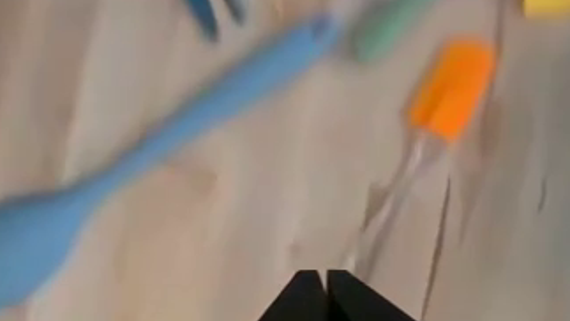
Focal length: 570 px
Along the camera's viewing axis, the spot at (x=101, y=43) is 34.0 centimeters out.
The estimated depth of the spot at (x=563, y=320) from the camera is 32.7 centimeters.
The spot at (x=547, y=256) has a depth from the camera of 33.1 centimeters.
